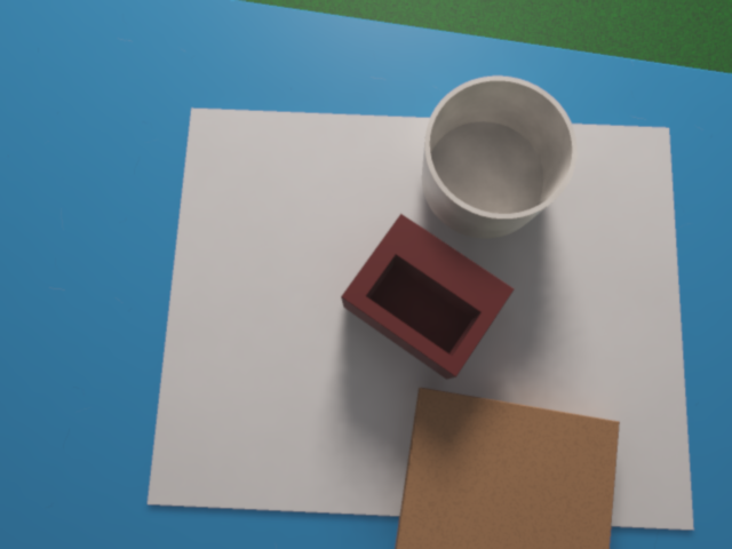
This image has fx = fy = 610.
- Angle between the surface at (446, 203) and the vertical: 2 degrees
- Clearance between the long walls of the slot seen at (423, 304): 0.043m
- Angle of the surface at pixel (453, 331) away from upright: 89 degrees
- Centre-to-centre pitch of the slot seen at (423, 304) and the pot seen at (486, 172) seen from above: 0.143m
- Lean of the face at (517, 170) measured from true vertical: 90 degrees
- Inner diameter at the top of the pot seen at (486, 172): 0.116m
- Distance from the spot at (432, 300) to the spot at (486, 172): 0.133m
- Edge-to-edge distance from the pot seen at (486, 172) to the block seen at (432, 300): 0.027m
